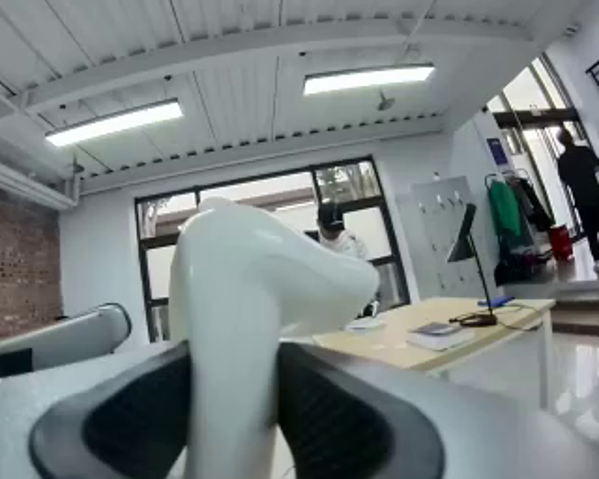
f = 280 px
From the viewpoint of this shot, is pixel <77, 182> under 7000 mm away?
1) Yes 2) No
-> 1)
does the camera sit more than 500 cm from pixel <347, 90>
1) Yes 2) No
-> 2)
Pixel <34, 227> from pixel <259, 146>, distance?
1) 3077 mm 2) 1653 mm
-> 1)
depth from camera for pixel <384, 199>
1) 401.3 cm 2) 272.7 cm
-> 1)
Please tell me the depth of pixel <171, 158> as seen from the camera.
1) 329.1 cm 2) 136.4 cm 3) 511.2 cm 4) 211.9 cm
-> 1)
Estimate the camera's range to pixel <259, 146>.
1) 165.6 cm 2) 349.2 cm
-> 2)
